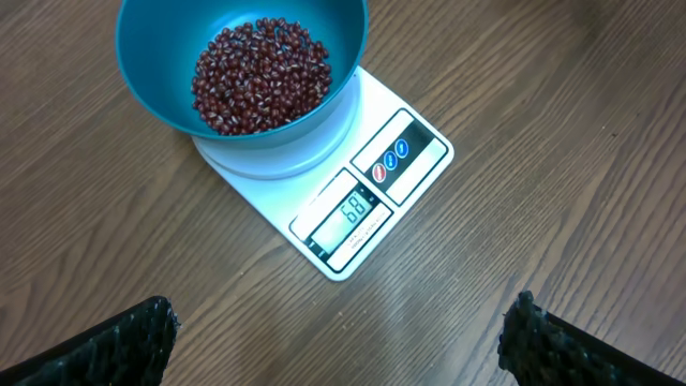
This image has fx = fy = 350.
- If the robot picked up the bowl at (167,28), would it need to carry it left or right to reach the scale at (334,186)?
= right
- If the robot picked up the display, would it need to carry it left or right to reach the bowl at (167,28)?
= left
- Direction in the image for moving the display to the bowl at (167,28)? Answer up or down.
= up
